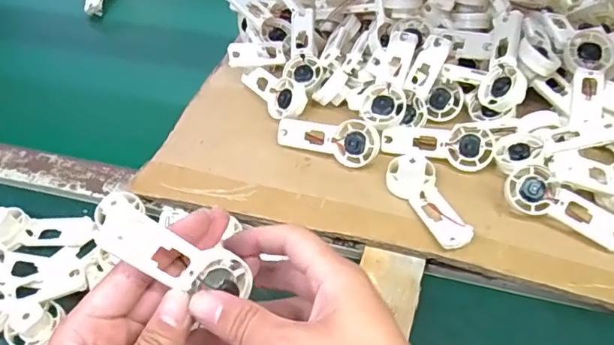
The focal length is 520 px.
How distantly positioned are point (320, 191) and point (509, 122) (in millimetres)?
175

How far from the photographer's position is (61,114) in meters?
0.694

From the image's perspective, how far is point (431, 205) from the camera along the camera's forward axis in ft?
1.370

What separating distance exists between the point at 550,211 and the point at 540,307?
0.074 m

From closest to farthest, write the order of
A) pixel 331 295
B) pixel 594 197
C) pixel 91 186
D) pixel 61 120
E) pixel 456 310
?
pixel 331 295
pixel 456 310
pixel 594 197
pixel 91 186
pixel 61 120

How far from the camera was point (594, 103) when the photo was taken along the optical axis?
0.441m

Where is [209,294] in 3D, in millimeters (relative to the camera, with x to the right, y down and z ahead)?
(-51, 64, 274)

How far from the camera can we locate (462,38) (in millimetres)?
494

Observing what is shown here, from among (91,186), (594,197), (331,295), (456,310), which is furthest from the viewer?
(91,186)

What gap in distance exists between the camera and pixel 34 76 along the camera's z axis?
67.9 centimetres

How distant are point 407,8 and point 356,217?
232mm

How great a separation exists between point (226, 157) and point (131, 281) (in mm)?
223

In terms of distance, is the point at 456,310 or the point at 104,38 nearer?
the point at 456,310

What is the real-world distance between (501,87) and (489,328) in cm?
20.3

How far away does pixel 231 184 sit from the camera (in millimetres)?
460

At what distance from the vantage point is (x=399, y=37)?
47.1 cm

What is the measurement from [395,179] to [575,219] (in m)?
0.139

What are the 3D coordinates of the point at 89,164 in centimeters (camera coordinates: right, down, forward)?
(-21.0, -0.8, 50.5)

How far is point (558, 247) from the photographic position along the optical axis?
39.9 centimetres

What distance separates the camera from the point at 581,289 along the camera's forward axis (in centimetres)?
38.1

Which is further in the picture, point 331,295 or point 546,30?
point 546,30

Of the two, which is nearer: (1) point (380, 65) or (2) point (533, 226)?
(2) point (533, 226)

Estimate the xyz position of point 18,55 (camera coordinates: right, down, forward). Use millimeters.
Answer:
(-374, -152, 677)
